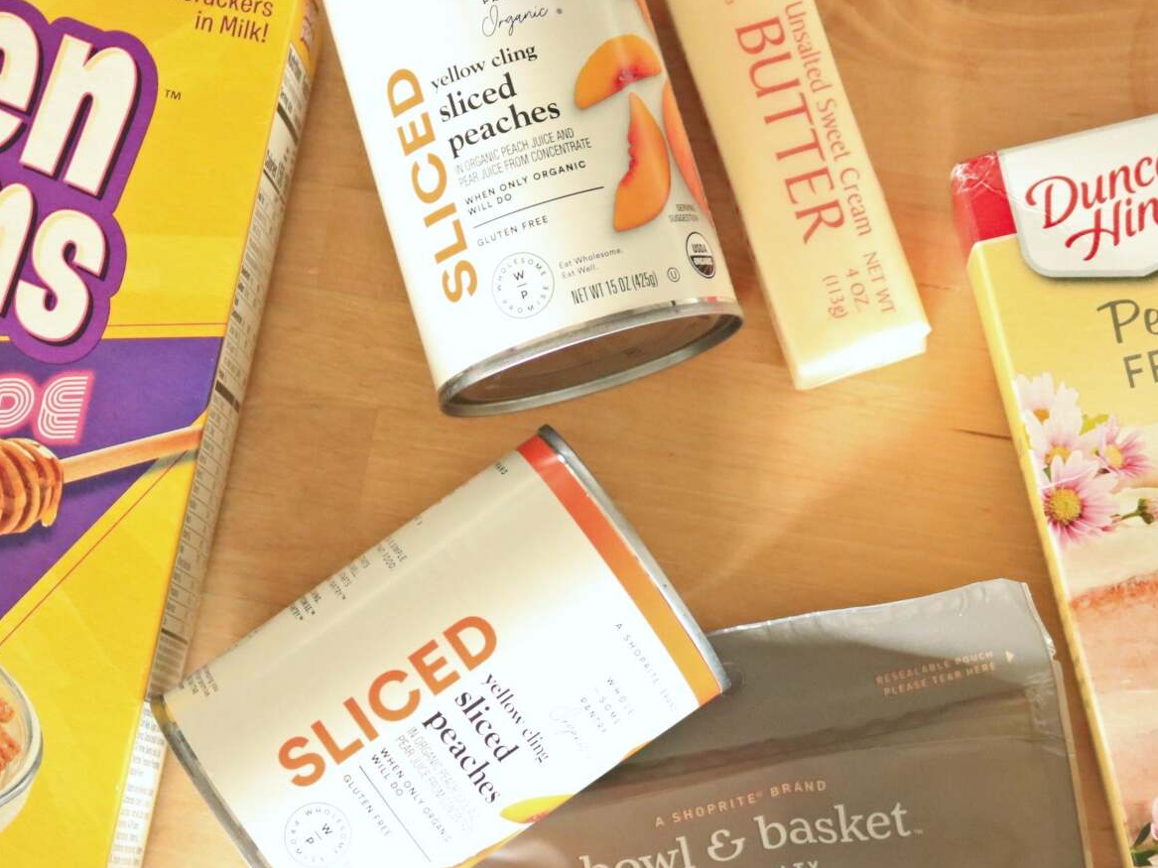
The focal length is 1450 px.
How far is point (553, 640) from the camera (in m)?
0.306
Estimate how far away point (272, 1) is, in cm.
33.7
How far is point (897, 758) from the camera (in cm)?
35.5
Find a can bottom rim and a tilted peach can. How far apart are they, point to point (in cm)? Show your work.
Can bottom rim: pixel (588, 357), depth: about 35.9 cm
Tilted peach can: pixel (440, 696), depth: about 31.0 cm
Difference across the image: about 8.6 cm
Depth difference = 35.9 - 31.0 = 4.9 cm
Straight-line distance = sqrt(difference across the image^2 + depth difference^2) = sqrt(8.6^2 + 4.9^2) = 9.9 cm
